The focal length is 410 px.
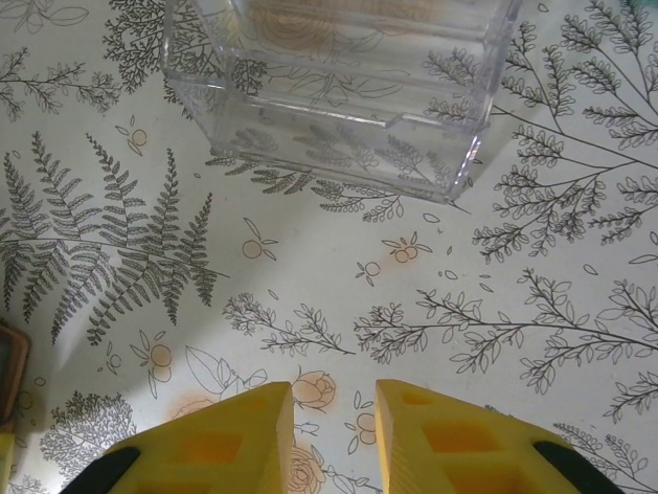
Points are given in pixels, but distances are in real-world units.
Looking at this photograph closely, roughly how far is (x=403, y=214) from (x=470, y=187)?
0.090ft

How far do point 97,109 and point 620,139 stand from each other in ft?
0.718

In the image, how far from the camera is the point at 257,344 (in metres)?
0.178

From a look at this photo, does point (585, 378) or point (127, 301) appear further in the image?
point (127, 301)

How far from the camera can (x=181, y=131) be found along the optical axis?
18.0 centimetres

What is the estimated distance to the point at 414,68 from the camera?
0.158 meters

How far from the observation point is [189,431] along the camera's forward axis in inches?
2.77

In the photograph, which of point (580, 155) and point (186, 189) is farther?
point (186, 189)

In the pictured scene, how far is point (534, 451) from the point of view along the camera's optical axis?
60 mm

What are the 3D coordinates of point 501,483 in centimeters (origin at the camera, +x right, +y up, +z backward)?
(2.5, -3.4, -5.9)

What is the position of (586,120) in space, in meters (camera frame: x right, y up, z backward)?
(0.095, 0.046, -0.148)

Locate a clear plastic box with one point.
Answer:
(337, 89)

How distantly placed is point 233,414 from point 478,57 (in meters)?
0.149

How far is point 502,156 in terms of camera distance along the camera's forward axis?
15.5 cm

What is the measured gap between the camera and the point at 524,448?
6.1cm

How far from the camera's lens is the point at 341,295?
17.0 centimetres

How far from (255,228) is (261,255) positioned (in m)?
0.012

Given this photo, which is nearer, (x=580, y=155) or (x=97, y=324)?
(x=580, y=155)
